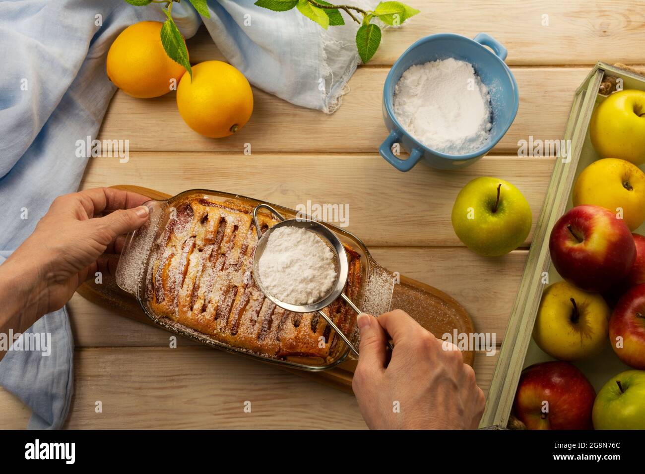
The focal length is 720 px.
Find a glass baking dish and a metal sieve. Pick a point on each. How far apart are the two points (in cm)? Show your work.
Glass baking dish: pixel (157, 227), depth ≈ 69.5 cm
Metal sieve: pixel (338, 263), depth ≈ 67.6 cm
Offset in the image plane ≈ 17.9 cm
Depth offset = 69.5 - 67.6 = 1.9 cm
Distance = √(offset in the image plane² + depth offset²) = √(17.9² + 1.9²) = 18.0 cm
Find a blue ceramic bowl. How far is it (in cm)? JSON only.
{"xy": [487, 75], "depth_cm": 72.8}
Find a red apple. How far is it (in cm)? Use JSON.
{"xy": [592, 248], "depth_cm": 66.0}
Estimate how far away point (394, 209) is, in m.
0.769
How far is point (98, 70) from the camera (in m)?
0.767
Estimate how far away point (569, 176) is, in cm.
72.1
